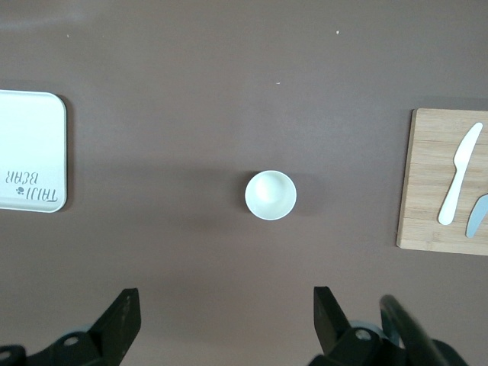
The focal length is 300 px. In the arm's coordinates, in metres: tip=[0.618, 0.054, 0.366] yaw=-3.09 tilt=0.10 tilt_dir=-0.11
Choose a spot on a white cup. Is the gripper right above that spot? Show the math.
White cup: at (270, 191)
Spot straight below the gripper: (256, 199)
Error right in the picture ≈ 0.024 m
Error up in the picture ≈ 0.011 m
Picture right, in the arm's axes = (cos(yaw), sin(yaw)) = (cos(-3.09), sin(-3.09)) = (-0.999, -0.052)
Picture up, in the arm's axes = (-sin(yaw), cos(yaw)) = (0.052, -0.999)
Move = error right * picture right + error up * picture up = 0.024 * (-0.999, -0.052) + 0.011 * (0.052, -0.999) = (-0.023, -0.012) m
Target = tip + move = (0.618, 0.054) + (-0.023, -0.012) = (0.595, 0.042) m
Length of the move = sqrt((-0.023)^2 + (-0.012)^2) = 0.026 m
Lined up (within 0.02 m)? 0.026 >= 0.02, so no
